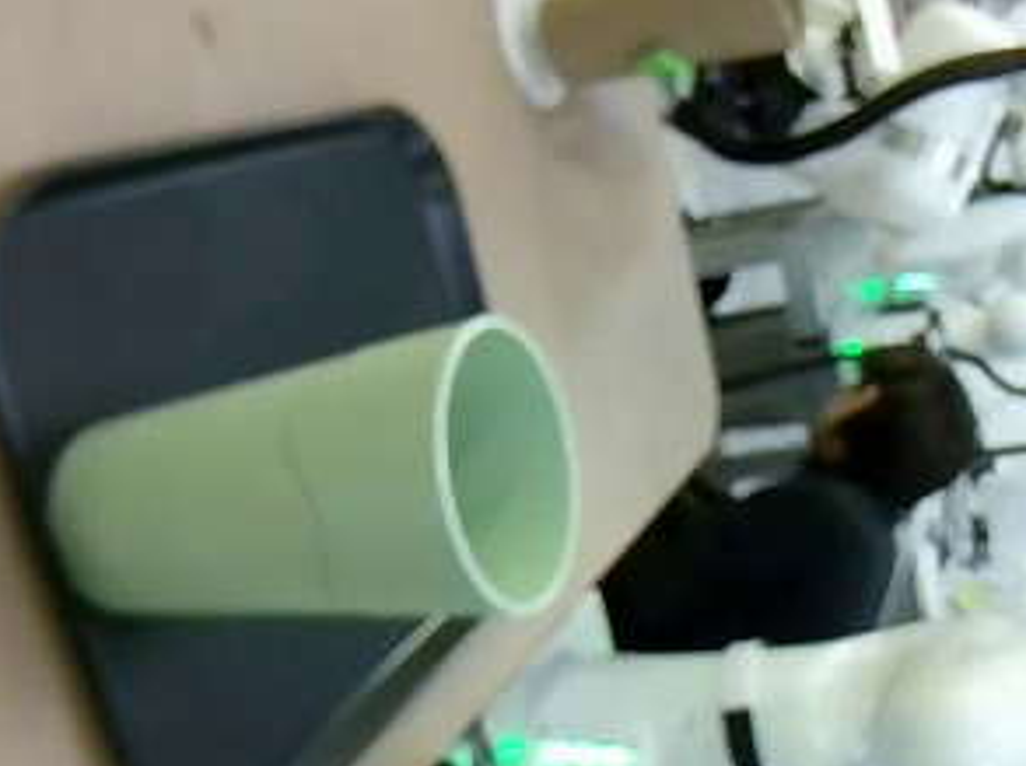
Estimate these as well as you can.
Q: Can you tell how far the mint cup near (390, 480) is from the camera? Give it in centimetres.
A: Depth: 33.0 centimetres.
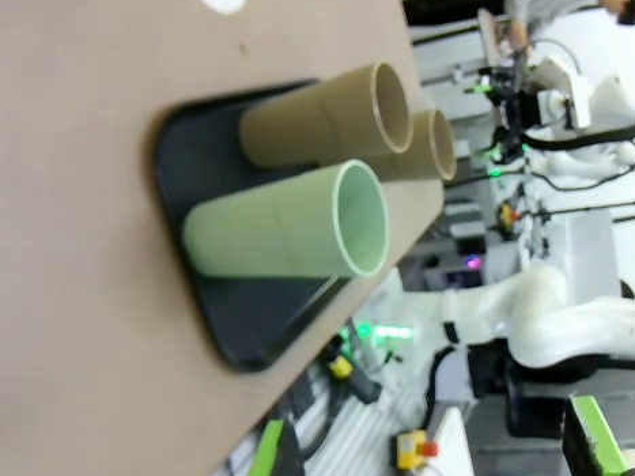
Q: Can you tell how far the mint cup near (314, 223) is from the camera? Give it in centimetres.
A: Depth: 33.1 centimetres.
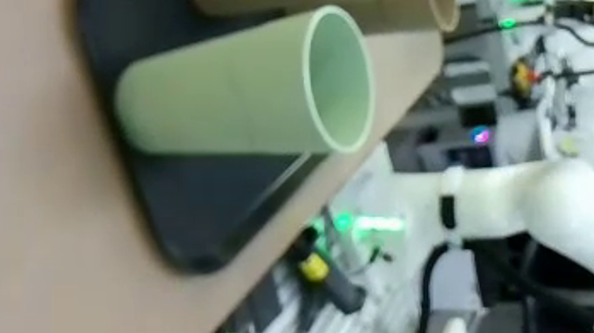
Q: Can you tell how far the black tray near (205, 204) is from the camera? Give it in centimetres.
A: Depth: 47.5 centimetres.
